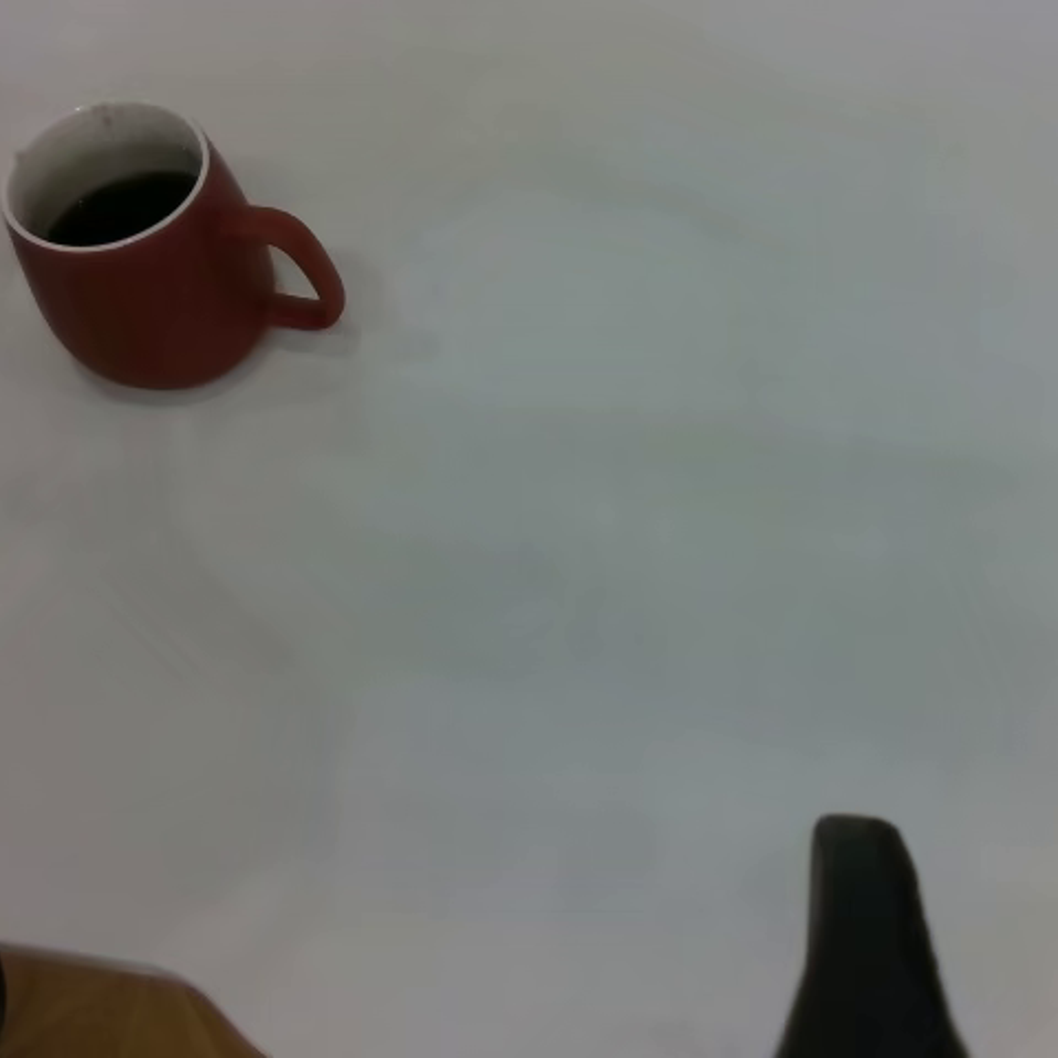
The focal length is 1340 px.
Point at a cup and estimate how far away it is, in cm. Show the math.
Location: (144, 270)
Edges: (33, 297), (245, 199)
Size in pixels = √((245 − 33)² + (297 − 199)²) = 234 px
Actual size ≈ 9.7 cm
Depth = focal length × actual size / size in pixels = 1340 × 9.7 / 234 = 55.5 cm
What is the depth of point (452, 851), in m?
0.488
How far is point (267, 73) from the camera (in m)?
0.686
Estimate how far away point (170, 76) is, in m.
0.685
